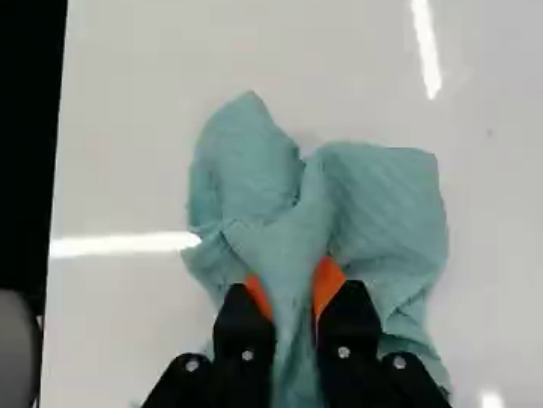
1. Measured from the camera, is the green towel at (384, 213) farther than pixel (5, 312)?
No.
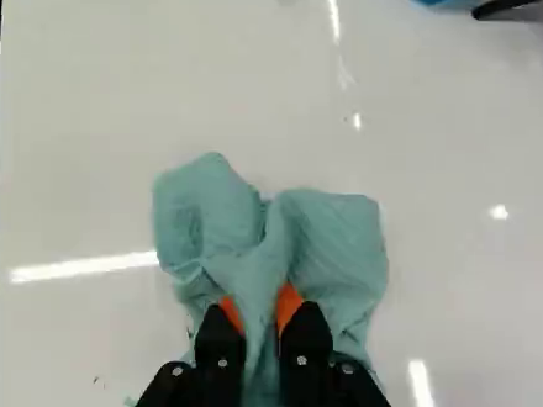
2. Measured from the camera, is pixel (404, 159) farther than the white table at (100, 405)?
Yes.
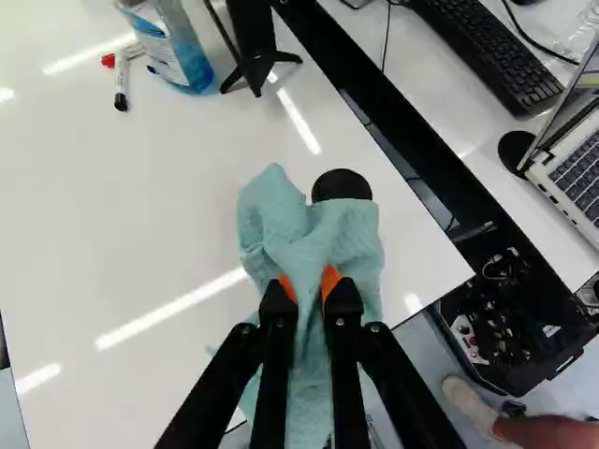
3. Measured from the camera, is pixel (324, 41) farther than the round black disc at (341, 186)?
Yes.
